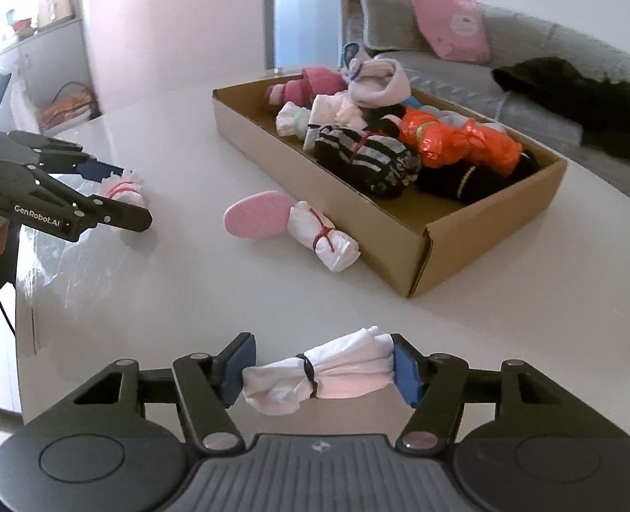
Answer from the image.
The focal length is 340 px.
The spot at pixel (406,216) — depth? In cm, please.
Its depth is about 24.2 centimeters.

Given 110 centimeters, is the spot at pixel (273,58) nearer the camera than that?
No

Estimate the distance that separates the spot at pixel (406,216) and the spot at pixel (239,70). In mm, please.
About 1613 millimeters.

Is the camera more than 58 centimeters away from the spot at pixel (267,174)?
No

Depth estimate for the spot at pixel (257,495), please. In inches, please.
I'd estimate 1.6 inches.

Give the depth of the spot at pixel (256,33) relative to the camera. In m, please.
Looks like 1.417 meters.

